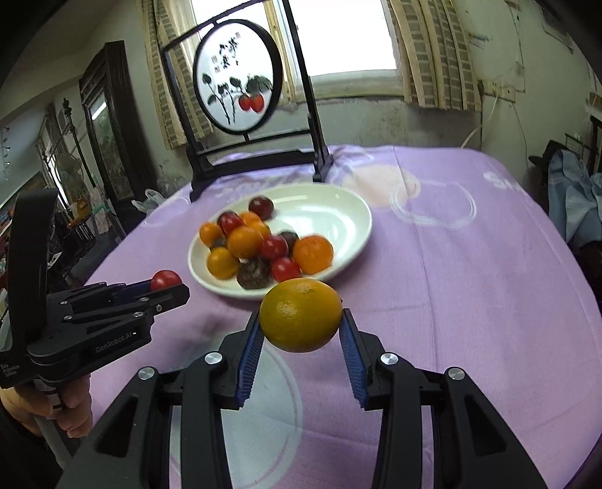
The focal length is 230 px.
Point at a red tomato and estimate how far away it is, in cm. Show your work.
Pixel: (285, 269)
Opposite edges: (271, 272), (298, 265)
Span in the image = sqrt((298 - 271)^2 + (272 - 265)^2) = 28 px
Physical span: about 2.9 cm
Depth = focal length * physical span / span in the image = 230 * 2.9 / 28 = 23.8 cm
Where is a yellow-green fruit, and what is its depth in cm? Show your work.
Pixel: (301, 311)
Opposite edges: (262, 302), (337, 327)
Span in the image = sqrt((337 - 262)^2 + (327 - 302)^2) = 79 px
Physical span: about 3.7 cm
Depth = focal length * physical span / span in the image = 230 * 3.7 / 79 = 10.8 cm
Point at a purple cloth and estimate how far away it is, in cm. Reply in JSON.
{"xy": [465, 275], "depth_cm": 20.9}
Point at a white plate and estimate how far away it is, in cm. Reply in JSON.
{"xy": [324, 209], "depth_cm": 35.5}
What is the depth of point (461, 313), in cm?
18.0
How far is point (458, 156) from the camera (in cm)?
41.6
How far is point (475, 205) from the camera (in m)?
0.284
